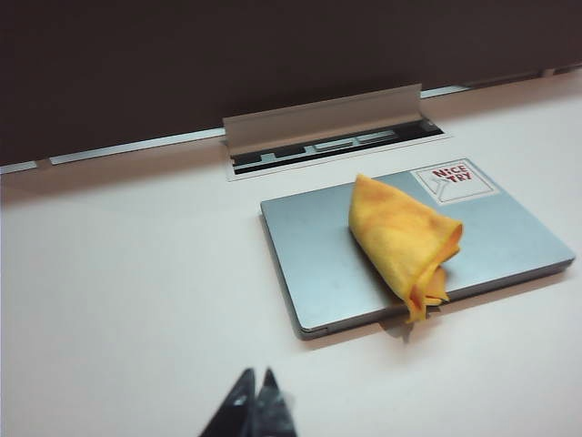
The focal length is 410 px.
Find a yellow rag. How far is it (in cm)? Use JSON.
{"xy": [405, 238], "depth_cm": 42.5}
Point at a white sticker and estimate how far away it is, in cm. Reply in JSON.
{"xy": [452, 178], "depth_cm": 58.8}
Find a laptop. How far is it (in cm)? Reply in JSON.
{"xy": [323, 264], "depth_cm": 47.6}
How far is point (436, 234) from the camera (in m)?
0.426
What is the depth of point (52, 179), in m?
0.691
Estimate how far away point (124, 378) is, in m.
0.406
